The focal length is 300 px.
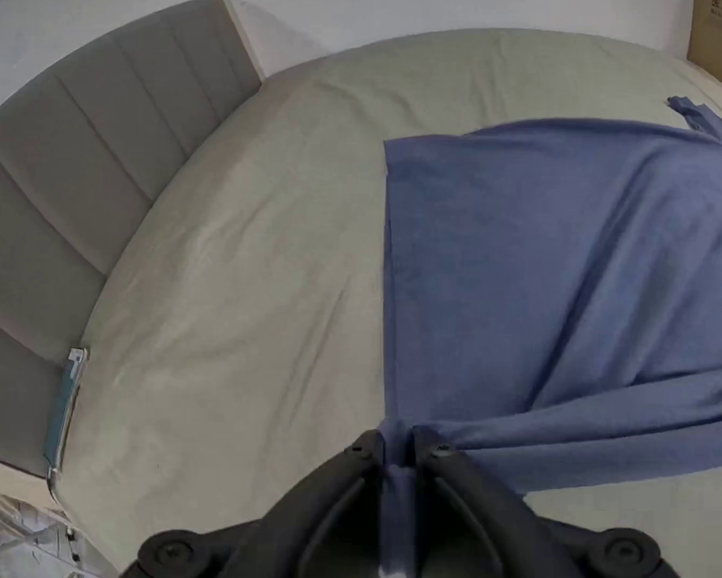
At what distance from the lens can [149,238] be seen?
0.392m

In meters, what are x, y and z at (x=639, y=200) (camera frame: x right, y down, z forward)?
(0.216, -0.075, 0.165)

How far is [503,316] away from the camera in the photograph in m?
0.161

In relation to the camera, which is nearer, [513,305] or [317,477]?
[317,477]

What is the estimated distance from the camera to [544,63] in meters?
0.389

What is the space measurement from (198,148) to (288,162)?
1.228ft

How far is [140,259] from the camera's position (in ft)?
1.199

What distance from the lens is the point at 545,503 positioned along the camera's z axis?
0.349 feet

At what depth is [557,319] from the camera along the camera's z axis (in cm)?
14.7

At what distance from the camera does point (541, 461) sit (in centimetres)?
10.6

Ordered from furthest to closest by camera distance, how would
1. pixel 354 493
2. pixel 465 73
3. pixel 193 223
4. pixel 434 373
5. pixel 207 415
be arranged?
pixel 465 73 → pixel 193 223 → pixel 207 415 → pixel 434 373 → pixel 354 493

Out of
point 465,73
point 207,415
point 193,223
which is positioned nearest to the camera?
point 207,415

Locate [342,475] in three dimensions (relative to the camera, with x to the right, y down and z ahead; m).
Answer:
(-0.006, 0.052, 0.075)

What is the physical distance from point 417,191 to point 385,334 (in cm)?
13.1

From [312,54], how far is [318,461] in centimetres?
107.0

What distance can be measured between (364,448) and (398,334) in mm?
94

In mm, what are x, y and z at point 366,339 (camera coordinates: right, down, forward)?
(3, 31, 187)

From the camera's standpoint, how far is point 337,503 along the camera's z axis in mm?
63

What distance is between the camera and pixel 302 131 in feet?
1.326

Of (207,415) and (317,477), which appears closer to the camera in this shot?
(317,477)

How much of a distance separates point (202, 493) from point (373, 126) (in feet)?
1.331

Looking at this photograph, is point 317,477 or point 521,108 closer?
point 317,477

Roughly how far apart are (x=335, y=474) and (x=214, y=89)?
0.850m
